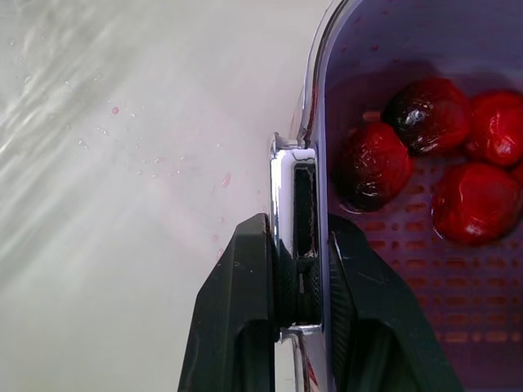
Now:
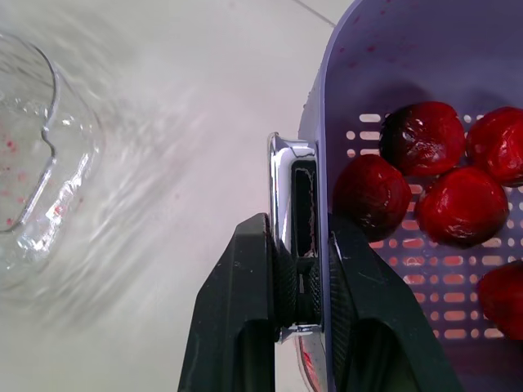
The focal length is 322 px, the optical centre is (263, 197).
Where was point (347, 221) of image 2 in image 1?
on the gripper
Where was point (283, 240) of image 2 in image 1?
moved
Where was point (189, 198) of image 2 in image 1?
[133, 114]
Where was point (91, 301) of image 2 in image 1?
out of view
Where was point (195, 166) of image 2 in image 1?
[144, 62]
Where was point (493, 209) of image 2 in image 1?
moved
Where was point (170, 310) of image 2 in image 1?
[103, 286]
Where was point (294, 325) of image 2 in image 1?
on the gripper
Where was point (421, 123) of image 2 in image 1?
moved
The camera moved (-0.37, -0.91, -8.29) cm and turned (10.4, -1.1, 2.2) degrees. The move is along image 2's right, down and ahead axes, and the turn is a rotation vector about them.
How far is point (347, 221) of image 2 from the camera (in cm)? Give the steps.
In image 1: it moves with the camera, so can't triangulate
Depth by eye ≈ 8.2 cm
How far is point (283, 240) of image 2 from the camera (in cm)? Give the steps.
In image 1: it moved, so can't triangulate
Depth by eye ≈ 7.4 cm
